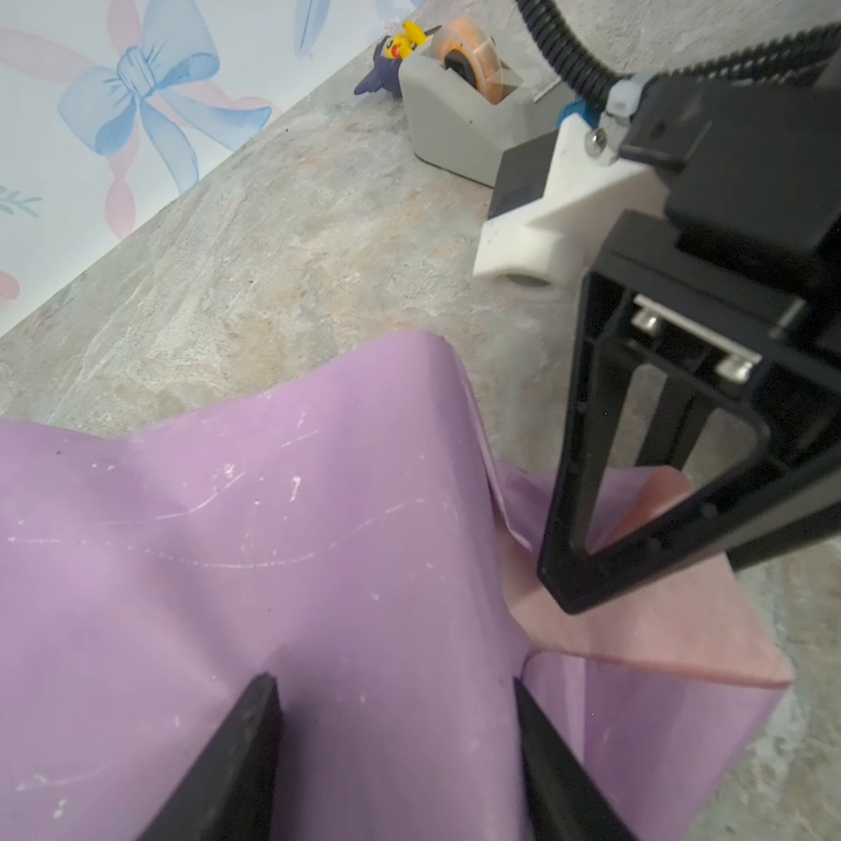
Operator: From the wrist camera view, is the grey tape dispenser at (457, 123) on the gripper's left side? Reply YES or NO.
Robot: NO
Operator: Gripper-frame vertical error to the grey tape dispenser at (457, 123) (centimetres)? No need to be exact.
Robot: Up 11cm
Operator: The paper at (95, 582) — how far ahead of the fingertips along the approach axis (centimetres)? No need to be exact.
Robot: 2cm
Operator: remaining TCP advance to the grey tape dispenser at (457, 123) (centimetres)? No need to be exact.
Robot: 25cm
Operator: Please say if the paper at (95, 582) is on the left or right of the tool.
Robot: Left
